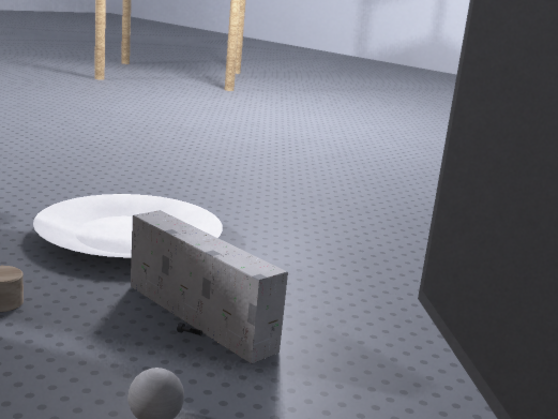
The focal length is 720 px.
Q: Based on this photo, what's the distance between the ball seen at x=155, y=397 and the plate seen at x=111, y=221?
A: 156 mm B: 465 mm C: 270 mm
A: B
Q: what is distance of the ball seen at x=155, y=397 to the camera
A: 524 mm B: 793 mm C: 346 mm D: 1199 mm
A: A
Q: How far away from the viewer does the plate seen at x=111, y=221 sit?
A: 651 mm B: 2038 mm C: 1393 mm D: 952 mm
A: D
